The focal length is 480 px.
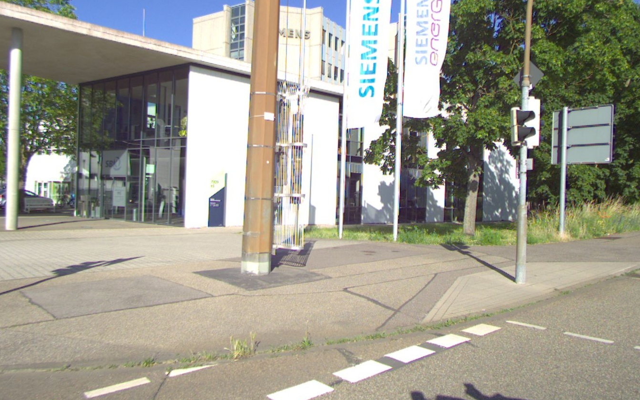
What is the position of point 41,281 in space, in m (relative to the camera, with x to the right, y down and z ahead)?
(-4.47, 1.26, 7.45)

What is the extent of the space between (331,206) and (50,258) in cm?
2007

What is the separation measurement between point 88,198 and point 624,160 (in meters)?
28.8

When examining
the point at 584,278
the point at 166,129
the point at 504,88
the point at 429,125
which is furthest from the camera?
the point at 166,129

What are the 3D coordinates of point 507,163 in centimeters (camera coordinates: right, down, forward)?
(1715, -320, 4430)

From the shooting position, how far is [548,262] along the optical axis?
10.5 meters

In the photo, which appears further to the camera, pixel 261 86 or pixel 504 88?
pixel 504 88

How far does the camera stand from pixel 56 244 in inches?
537

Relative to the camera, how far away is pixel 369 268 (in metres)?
8.99

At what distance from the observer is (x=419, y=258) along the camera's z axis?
10.3m

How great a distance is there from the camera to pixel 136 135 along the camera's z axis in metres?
27.7

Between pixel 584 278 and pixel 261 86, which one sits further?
pixel 584 278

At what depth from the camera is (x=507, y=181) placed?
44.3 metres

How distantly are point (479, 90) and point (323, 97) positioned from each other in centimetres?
1214

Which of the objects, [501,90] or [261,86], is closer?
[261,86]

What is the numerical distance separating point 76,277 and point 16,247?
250 inches

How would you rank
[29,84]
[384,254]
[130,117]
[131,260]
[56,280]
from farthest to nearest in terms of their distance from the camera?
[130,117] > [29,84] > [384,254] > [131,260] > [56,280]

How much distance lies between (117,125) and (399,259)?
83.1 ft

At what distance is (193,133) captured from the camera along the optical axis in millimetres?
22810

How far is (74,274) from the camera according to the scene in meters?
7.97

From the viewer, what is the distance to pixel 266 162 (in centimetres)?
828

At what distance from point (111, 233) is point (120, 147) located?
8.71 m

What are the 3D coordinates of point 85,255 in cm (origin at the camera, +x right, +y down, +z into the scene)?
(-551, 126, 1093)
